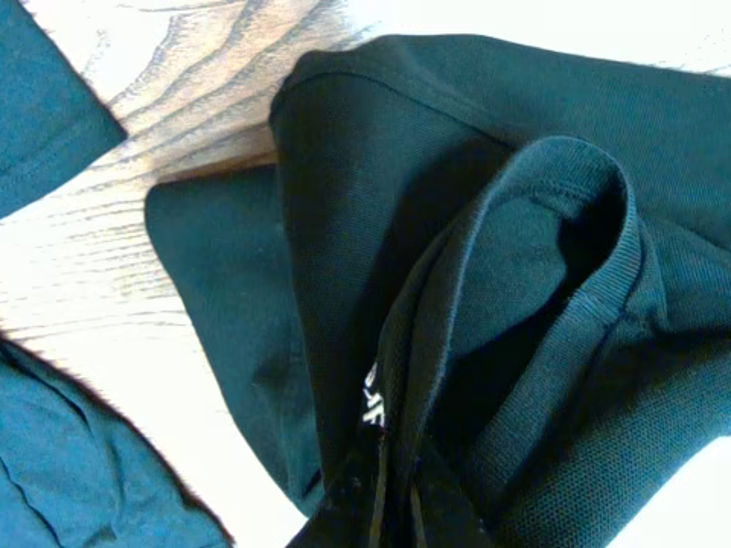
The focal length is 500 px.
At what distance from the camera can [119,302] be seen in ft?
0.849

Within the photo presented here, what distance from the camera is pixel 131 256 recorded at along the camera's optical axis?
0.809 feet

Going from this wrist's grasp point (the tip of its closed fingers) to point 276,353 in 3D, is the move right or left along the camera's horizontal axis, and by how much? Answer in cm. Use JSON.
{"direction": "left", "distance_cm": 5.0}

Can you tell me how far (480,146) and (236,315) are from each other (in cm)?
14.2

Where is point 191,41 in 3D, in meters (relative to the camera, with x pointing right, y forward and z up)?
(-0.069, 0.202, 0.093)

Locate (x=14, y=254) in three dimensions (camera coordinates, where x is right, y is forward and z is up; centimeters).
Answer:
(-16.9, 24.9, 0.9)

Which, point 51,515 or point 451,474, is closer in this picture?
point 451,474

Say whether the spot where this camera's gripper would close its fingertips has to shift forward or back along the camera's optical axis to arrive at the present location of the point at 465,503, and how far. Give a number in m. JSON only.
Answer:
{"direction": "back", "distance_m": 0.031}

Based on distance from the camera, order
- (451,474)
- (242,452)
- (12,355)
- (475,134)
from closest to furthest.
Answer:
(451,474)
(475,134)
(12,355)
(242,452)

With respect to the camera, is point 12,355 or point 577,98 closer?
point 577,98

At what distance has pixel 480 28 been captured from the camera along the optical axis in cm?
19.3

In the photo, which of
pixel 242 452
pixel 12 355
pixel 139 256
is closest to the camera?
pixel 139 256

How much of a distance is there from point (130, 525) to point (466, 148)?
12.42 inches

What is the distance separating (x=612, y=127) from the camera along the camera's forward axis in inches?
7.83

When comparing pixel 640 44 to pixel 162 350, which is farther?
pixel 162 350

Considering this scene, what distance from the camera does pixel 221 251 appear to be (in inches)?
9.22

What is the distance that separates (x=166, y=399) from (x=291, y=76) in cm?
19.3

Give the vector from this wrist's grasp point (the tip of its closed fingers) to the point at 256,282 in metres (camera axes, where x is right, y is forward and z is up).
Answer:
(-0.057, 0.147, 0.030)

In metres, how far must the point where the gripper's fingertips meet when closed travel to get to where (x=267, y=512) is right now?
0.272

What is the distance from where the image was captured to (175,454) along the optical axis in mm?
306

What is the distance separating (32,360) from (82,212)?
3.74 inches

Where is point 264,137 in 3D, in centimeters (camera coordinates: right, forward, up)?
(-4.3, 21.8, 5.9)

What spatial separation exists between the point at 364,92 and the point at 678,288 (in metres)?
0.145

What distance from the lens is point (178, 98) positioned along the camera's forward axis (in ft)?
0.695

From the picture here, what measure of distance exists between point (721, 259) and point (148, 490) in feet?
1.092

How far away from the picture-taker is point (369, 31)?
19.6 cm

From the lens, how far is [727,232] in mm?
203
